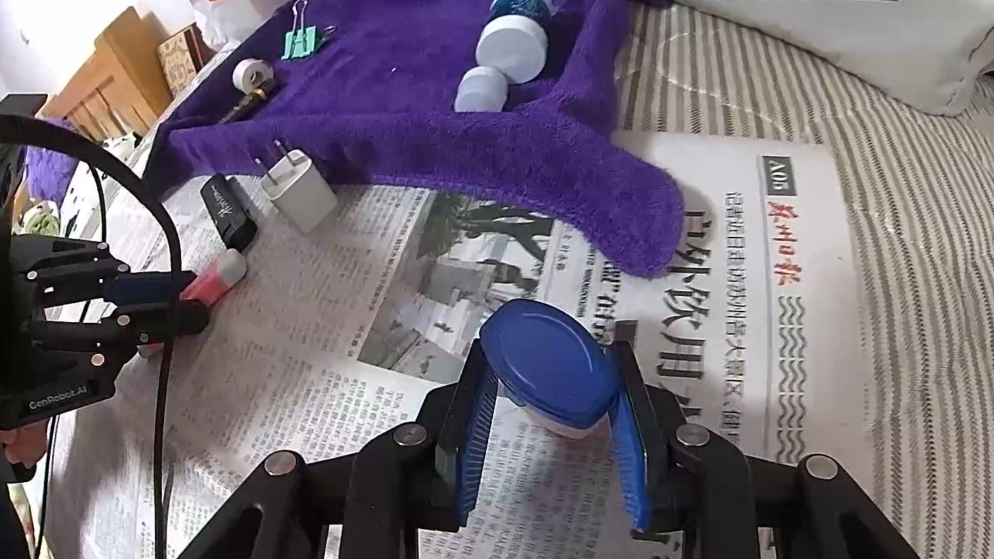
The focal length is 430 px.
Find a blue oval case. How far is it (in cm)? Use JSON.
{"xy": [548, 361], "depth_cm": 9.8}
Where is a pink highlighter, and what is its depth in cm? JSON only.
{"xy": [227, 269], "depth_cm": 16.6}
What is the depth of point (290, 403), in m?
0.135
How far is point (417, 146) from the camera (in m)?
0.168
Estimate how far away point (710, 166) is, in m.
0.168
